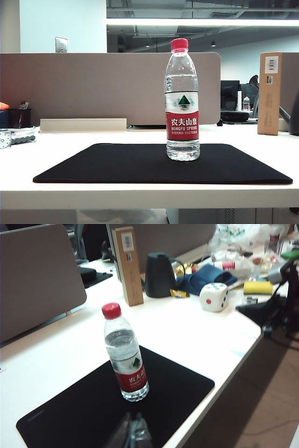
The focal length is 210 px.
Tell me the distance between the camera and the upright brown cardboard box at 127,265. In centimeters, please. The upright brown cardboard box at 127,265 sits about 81.2cm away.
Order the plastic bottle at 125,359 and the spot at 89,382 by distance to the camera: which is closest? The plastic bottle at 125,359 sits closer.
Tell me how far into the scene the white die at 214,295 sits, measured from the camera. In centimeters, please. The depth is 72.5cm.
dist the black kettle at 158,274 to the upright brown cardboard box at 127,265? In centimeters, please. Just about 14.6cm.
